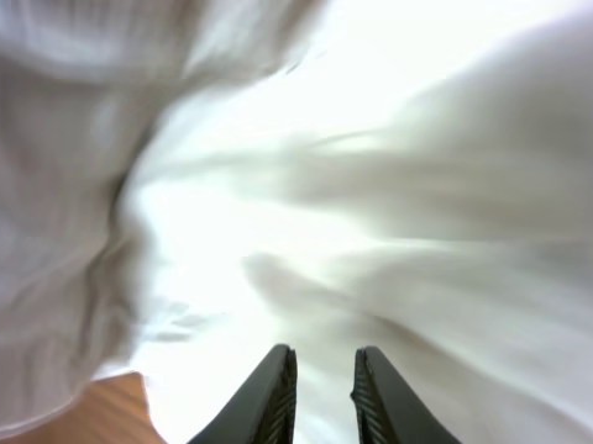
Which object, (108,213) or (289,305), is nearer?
(289,305)

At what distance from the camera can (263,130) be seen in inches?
7.39

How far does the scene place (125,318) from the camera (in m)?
0.245

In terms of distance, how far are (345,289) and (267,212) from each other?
0.169 feet

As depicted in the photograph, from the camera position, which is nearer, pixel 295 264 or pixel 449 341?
pixel 449 341

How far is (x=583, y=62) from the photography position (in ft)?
0.395

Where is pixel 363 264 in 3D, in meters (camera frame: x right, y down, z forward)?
(0.030, 0.019, 0.176)

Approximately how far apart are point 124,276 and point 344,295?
137 millimetres

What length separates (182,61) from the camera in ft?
0.660

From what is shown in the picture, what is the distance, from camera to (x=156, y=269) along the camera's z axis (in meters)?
0.233

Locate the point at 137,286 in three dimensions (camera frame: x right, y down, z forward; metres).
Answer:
(-0.092, 0.038, 0.240)

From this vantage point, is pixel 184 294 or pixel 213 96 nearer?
pixel 213 96

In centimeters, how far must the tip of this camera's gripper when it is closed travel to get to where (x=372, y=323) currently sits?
8.6

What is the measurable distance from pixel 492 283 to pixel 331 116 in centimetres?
9.5

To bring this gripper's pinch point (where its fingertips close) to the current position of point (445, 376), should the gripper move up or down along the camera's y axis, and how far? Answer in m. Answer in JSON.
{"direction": "down", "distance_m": 0.028}

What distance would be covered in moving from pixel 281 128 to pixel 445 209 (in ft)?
0.265

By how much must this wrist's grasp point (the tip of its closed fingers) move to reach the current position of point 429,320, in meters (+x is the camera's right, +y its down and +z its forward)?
(0.049, 0.006, 0.069)

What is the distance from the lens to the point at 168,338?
0.772 feet

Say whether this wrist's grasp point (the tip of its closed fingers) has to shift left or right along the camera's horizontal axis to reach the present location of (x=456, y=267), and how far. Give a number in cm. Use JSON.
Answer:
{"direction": "right", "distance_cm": 5.8}

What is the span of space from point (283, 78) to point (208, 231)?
8.6 centimetres

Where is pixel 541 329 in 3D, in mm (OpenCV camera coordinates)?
(91, 40, 143)

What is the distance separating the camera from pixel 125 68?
8.53 inches

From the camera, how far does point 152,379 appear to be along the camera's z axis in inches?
9.62

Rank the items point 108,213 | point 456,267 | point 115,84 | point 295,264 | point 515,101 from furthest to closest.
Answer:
point 108,213, point 115,84, point 295,264, point 456,267, point 515,101

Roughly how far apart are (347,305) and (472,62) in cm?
11.1

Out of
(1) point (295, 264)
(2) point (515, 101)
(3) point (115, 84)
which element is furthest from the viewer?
(3) point (115, 84)

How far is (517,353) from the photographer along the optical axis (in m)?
0.149
